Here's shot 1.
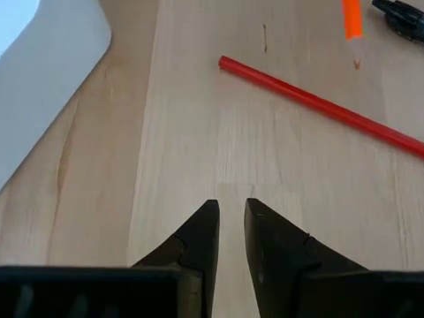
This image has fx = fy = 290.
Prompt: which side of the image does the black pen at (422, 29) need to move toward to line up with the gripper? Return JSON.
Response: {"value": "left"}

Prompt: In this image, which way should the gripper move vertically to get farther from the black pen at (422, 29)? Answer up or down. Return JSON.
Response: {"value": "down"}

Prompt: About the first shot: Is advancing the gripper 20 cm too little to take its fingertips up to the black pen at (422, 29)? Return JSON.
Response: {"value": false}

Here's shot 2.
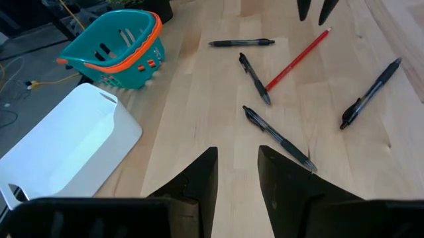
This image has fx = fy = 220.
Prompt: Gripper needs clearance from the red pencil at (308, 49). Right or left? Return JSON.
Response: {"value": "left"}

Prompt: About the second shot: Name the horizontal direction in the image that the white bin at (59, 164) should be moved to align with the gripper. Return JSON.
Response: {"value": "right"}

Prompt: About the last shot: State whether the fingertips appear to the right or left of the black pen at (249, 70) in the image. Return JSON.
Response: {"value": "left"}

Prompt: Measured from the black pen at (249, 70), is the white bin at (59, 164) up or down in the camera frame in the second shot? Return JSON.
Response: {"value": "down"}

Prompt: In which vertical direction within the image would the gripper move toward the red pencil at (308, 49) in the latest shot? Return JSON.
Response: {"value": "up"}

